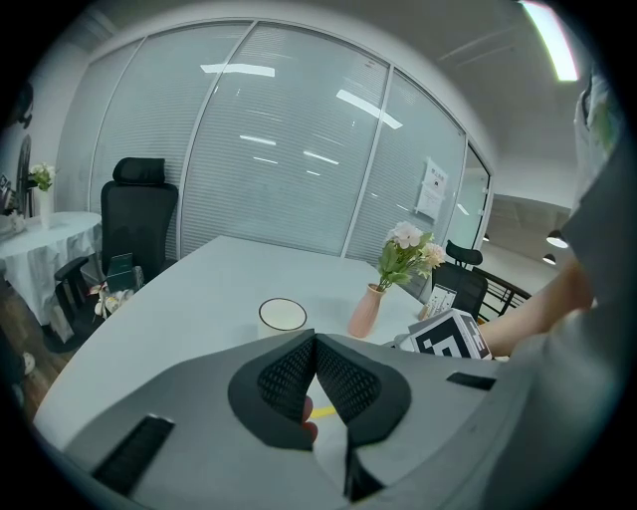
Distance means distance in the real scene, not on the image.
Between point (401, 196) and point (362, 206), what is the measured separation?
357 millimetres

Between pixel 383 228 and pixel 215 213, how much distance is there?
3.769 feet

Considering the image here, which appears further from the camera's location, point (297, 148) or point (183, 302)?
point (297, 148)

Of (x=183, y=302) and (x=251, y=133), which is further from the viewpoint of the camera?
(x=251, y=133)

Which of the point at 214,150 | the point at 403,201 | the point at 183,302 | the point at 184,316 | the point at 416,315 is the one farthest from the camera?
the point at 403,201

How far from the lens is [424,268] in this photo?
25.2cm

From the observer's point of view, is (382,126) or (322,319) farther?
(382,126)

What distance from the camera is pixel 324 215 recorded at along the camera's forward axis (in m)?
0.937

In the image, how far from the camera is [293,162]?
2.590ft

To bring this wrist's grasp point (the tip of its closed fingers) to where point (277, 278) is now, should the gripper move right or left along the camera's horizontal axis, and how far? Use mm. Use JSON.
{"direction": "left", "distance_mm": 157}

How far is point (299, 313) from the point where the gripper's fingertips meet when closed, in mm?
159

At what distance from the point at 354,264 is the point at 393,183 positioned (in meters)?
0.666

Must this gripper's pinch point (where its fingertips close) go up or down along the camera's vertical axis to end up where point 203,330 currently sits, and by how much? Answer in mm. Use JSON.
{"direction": "down", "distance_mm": 93}

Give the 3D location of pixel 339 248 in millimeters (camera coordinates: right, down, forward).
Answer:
(146, -44, 1038)

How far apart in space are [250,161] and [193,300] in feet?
2.568

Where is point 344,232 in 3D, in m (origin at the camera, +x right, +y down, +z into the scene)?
(0.176, -0.151, 1.006)

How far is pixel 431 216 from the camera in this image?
115.6cm

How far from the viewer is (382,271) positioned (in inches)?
13.15

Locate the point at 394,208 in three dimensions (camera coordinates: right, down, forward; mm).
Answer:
(576, -352, 1048)

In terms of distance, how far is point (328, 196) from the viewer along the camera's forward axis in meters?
0.903

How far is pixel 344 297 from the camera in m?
0.516

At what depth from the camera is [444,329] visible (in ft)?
0.394

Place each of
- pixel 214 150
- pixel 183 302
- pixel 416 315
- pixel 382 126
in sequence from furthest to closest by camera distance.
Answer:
pixel 382 126 > pixel 214 150 > pixel 416 315 > pixel 183 302

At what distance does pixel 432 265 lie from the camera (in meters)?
0.240

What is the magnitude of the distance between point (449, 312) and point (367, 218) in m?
0.974

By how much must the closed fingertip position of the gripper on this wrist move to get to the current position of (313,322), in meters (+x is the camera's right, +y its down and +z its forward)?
(-0.023, 0.115, 0.245)

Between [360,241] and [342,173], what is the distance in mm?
482
